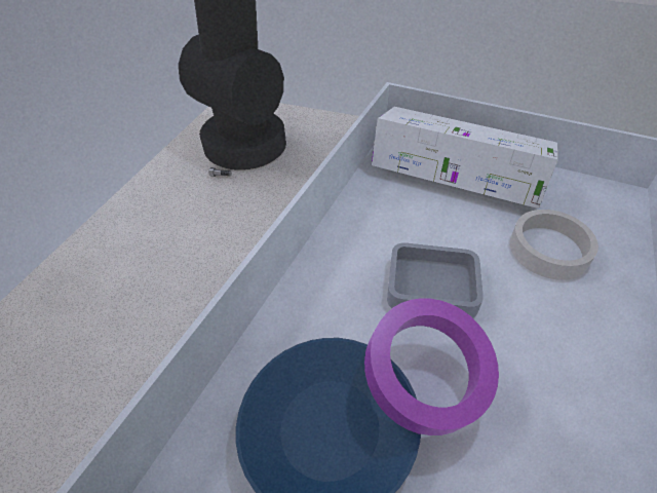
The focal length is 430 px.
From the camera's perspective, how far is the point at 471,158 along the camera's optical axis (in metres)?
0.52

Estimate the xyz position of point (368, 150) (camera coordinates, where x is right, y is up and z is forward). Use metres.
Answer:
(0.060, 0.143, 0.633)

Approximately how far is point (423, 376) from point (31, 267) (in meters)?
1.82

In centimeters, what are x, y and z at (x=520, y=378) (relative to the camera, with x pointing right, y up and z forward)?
(17.9, -12.2, 38.3)

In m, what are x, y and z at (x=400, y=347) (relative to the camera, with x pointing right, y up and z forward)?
(0.071, -0.098, 0.411)

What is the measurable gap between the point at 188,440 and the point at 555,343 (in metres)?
0.35

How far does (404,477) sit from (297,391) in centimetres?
11.6

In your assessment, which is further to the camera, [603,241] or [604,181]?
[604,181]

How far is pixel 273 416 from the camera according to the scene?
364mm

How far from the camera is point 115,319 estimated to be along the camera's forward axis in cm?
45.2

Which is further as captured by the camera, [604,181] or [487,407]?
[604,181]

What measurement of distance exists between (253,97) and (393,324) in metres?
0.36

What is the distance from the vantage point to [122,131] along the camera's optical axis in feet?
7.88

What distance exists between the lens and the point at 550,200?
1.813ft

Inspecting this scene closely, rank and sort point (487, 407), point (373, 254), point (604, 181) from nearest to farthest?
point (487, 407)
point (373, 254)
point (604, 181)

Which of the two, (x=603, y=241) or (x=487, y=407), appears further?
(x=603, y=241)

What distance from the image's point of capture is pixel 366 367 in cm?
34.7

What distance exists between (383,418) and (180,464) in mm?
166

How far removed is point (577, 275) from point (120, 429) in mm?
457

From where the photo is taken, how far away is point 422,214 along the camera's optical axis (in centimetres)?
54.2

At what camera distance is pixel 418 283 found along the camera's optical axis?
46.0 centimetres

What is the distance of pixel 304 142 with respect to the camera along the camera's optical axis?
66.7 centimetres

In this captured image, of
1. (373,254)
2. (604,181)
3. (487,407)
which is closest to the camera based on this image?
(487,407)
